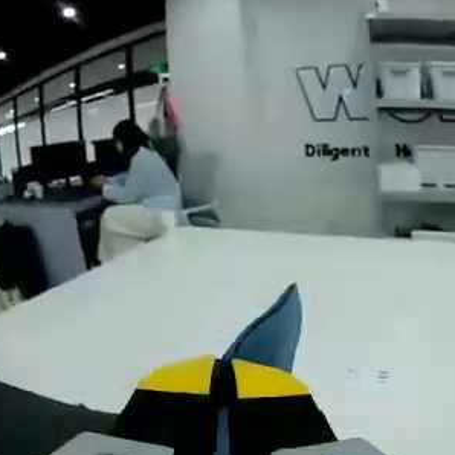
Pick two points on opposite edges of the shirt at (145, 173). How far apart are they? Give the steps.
Physical size: about 35.6 cm
Edge pixels: (141, 203), (149, 150)
Size in the image = sqrt((149 - 141)^2 + (203 - 150)^2) = 54 px
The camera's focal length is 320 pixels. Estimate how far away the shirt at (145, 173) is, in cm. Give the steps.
Depth = focal length * physical size / size in the image = 320 * 35.6 / 54 = 211.0 cm
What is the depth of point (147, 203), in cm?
210.3
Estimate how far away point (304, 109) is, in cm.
242.1
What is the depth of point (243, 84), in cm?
237.1
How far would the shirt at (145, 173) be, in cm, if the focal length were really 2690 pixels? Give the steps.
Depth = focal length * physical size / size in the image = 2690 * 35.6 / 54 = 1773.4 cm
